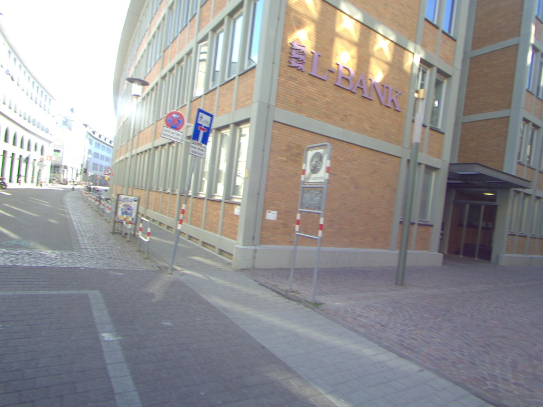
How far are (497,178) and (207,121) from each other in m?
11.8

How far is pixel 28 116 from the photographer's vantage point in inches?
2039

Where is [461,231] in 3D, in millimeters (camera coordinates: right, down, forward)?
(10137, 1447, 17419)

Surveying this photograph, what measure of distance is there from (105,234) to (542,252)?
20.6m

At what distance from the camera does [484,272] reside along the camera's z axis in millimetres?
11444

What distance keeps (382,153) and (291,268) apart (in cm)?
457

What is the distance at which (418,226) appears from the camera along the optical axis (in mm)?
11362

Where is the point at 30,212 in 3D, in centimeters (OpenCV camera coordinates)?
(-947, 35, 1358)

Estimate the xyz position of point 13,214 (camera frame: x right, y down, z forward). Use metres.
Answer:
(-9.10, 0.39, 12.20)

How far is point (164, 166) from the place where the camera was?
47.0 ft

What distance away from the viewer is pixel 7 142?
44.4 m

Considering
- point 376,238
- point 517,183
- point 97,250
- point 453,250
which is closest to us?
point 97,250

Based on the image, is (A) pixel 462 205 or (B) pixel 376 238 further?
(A) pixel 462 205

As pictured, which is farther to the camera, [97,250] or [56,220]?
[56,220]

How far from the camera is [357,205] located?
384 inches

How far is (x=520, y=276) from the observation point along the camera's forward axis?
11.7m

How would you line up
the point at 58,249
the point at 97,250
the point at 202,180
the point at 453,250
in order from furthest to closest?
the point at 453,250
the point at 202,180
the point at 97,250
the point at 58,249

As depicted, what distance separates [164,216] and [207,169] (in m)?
4.42

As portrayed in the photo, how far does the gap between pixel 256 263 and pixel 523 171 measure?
47.4 feet

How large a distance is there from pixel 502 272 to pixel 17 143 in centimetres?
5771

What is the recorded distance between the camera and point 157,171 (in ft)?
50.4

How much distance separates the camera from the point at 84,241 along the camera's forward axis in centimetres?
902

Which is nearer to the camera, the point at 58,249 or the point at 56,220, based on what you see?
the point at 58,249
